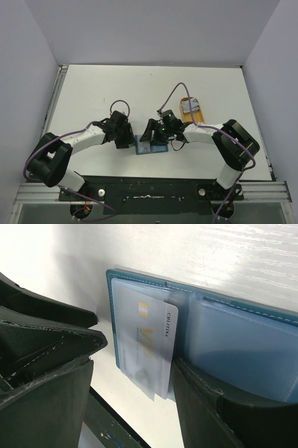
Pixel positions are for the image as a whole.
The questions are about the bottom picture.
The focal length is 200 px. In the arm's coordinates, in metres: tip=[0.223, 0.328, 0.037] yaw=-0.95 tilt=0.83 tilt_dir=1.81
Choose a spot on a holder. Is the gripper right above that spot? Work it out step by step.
Holder: at (255, 345)
Going straight down, the gripper lands at: (146, 350)
Error right in the image ≈ 0.068 m
Error up in the image ≈ 0.039 m
Image right, in the arm's axes = (cos(yaw), sin(yaw)) = (cos(-0.95), sin(-0.95)) = (0.582, -0.813)
Image up, in the arm's axes = (-sin(yaw), cos(yaw)) = (0.813, 0.582)
Move = error right × image right + error up × image up = 0.068 × (0.582, -0.813) + 0.039 × (0.813, 0.582) = (0.071, -0.033) m
New position = tip + move = (0.223, 0.328) + (0.071, -0.033) = (0.294, 0.295) m
Length of the move = √(0.071² + (-0.033)²) = 0.078 m
Lined up (within 0.02 m)? 0.078 ≥ 0.02, so no
